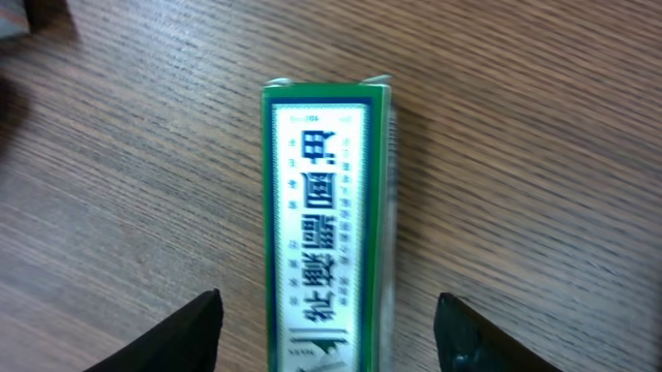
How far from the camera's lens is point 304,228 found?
0.087 metres

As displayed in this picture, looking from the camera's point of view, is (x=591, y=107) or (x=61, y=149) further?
(x=61, y=149)

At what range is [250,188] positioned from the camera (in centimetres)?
11.7

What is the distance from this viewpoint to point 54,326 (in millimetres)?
135

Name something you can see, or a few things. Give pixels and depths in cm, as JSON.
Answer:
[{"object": "long green-and-white box", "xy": [330, 227], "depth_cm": 8.7}]

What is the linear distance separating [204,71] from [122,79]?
0.031m

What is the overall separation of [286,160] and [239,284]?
61mm

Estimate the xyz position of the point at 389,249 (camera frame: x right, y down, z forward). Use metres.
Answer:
(0.021, 0.022, 0.113)

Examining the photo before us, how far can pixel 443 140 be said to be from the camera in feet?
0.351

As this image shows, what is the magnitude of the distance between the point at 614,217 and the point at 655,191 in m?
0.013

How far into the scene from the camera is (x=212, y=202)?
12.0cm

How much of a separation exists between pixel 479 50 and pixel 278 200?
0.076 meters

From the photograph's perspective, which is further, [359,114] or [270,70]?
[270,70]

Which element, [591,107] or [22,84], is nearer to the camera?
[591,107]

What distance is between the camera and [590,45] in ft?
0.323

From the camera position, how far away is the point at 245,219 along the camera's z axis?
119 millimetres

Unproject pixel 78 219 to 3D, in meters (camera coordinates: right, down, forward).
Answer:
(-0.096, 0.013, 0.128)

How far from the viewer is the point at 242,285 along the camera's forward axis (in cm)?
12.2
